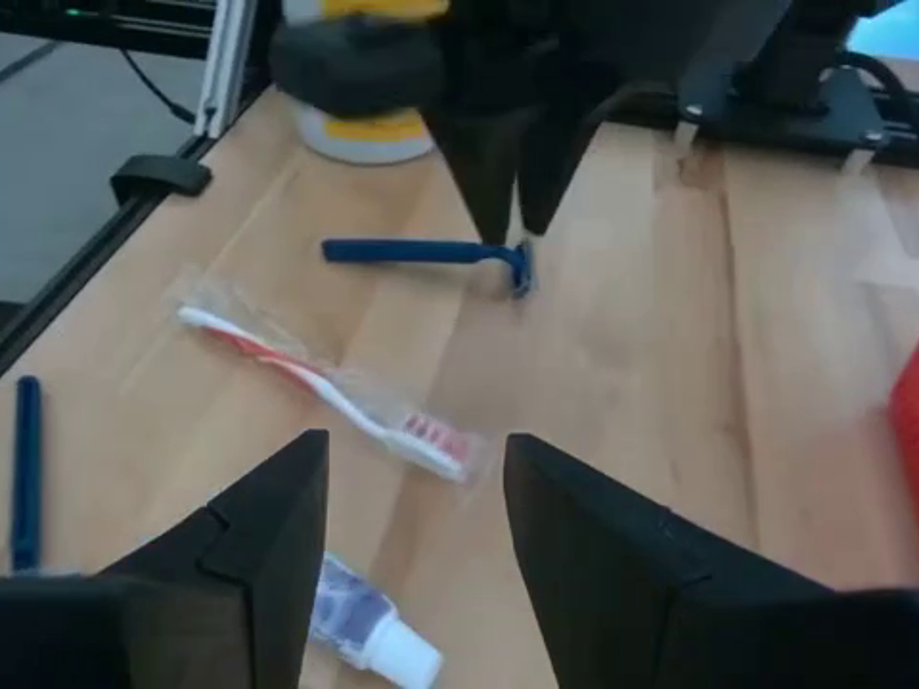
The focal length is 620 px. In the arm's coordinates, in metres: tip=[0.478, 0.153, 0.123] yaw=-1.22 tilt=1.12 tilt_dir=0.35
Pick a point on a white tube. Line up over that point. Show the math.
White tube: at (360, 626)
Spot straight below the gripper: (408, 660)
Offset right in the picture ≈ -0.015 m
Offset up in the picture ≈ 0.010 m
Picture right, in the arm's axes = (cos(yaw), sin(yaw)) = (cos(-1.22), sin(-1.22)) = (0.344, -0.939)
Picture up, in the arm's axes = (-sin(yaw), cos(yaw)) = (0.939, 0.344)
Move = offset right * picture right + offset up * picture up = -0.015 * (0.344, -0.939) + 0.010 * (0.939, 0.344) = (0.004, 0.018) m
New position = tip + move = (0.478, 0.153) + (0.004, 0.018) = (0.482, 0.171) m
Length of the move = sqrt(0.004^2 + 0.018^2) = 0.018 m
Lined up already (within 0.02 m)? 0.018 < 0.02, so yes
